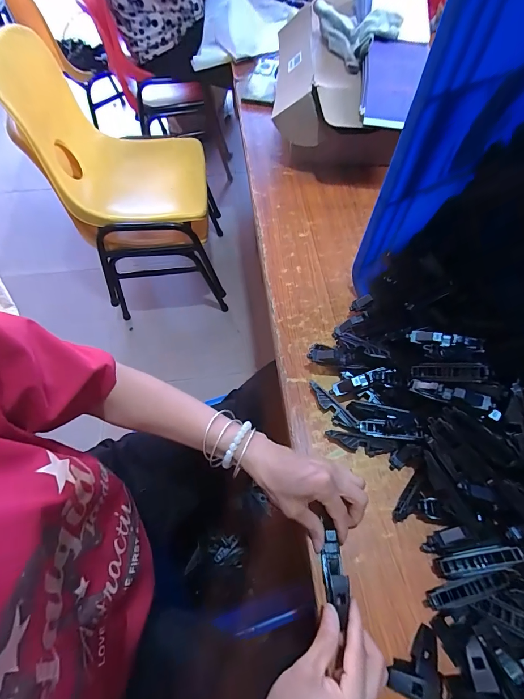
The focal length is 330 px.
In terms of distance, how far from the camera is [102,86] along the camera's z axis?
1.346 m

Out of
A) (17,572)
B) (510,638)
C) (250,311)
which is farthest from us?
(250,311)

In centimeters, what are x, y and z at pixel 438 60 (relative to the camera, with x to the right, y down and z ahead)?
(13.4, -21.8, 25.1)

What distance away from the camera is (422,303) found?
413mm

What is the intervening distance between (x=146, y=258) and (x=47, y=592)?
2.698ft

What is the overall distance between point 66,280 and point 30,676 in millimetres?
1287

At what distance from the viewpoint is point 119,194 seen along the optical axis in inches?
36.05

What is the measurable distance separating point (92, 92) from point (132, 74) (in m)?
0.251

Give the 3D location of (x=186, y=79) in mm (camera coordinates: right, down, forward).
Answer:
(-255, -910, 1126)

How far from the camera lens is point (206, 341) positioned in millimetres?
1166

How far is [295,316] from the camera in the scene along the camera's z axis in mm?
481

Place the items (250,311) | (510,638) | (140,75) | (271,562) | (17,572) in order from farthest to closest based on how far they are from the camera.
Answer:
(140,75) → (250,311) → (271,562) → (510,638) → (17,572)

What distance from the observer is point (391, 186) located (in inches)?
13.47

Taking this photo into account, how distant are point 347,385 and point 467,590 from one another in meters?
0.224

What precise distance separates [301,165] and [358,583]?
0.629 meters

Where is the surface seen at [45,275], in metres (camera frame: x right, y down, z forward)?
(-0.788, -0.270, 1.224)

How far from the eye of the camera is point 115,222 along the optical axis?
820 mm

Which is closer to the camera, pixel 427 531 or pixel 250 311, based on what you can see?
pixel 427 531

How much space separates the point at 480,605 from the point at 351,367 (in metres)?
0.263

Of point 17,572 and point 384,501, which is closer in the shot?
point 17,572

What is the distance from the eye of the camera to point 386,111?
1.581 ft

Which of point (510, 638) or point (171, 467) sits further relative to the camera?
point (171, 467)

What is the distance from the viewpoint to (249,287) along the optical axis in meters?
1.114
